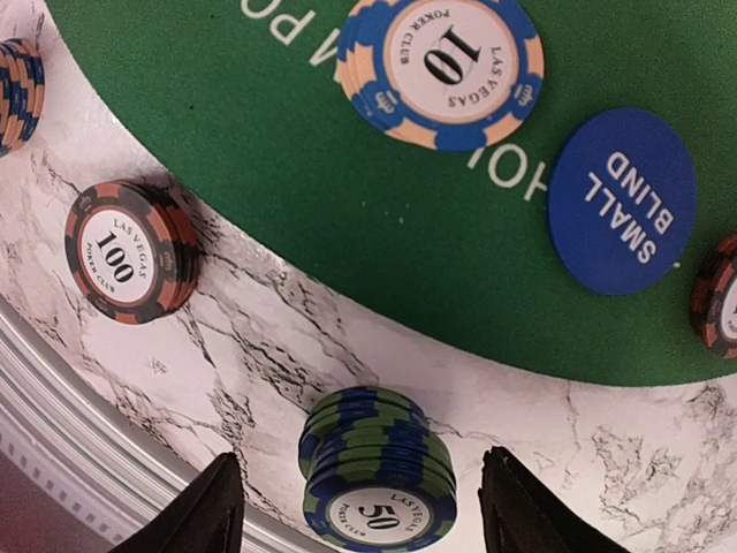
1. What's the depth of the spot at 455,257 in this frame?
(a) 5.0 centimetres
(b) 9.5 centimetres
(b) 9.5 centimetres
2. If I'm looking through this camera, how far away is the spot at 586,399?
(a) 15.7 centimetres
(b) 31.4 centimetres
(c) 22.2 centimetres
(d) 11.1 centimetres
(d) 11.1 centimetres
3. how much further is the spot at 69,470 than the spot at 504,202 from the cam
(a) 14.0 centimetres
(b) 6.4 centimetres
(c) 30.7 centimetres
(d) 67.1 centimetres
(b) 6.4 centimetres
